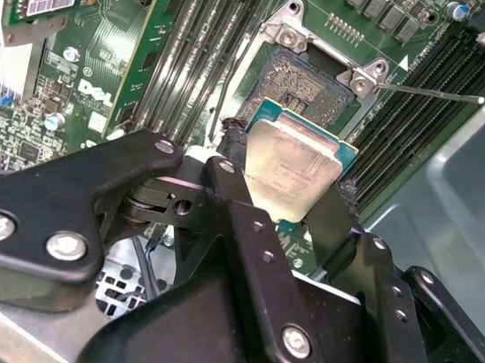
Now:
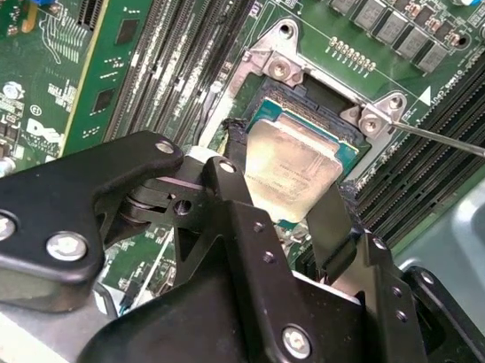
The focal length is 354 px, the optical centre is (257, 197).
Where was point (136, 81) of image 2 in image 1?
[173, 48]
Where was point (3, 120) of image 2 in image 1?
[59, 80]
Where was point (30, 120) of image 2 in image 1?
[82, 81]
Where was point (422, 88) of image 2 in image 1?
[401, 56]
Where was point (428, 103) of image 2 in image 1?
[406, 68]
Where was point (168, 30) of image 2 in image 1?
[202, 5]
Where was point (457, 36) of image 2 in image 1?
[427, 14]
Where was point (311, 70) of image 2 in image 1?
[313, 39]
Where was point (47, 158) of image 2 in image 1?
[93, 115]
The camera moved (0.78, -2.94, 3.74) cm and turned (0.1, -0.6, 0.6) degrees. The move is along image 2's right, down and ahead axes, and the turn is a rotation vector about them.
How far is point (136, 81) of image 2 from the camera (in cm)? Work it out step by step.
In image 1: (173, 48)
Lens distortion: small
With the camera's turn undone = (173, 48) rotated by (-0.1, 0.6, -0.6) degrees = (175, 50)
Disparity in x = 175 - 136 = 39 px
Pixels from centre = 175 - 257 = -82 px
Depth = (focal length · move right - pixels from centre · move ahead) / disparity = (354 · 0.78 - (-82) · 3.74) / 39 = (276.12 - (-306.68)) / 39 = 582.8 / 39 = 14.9 cm
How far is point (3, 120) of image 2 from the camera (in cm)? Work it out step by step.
In image 1: (59, 80)
Lens distortion: small
With the camera's turn undone = (59, 80) rotated by (-0.1, 0.6, -0.6) degrees = (63, 83)
Disparity in x = 63 - 3 = 60 px
Pixels from centre = 63 - 257 = -194 px
Depth = (focal length · move right - pixels from centre · move ahead) / disparity = (354 · 0.78 - (-194) · 3.74) / 60 = (276.12 - (-725.56)) / 60 = 1001.68 / 60 = 16.7 cm
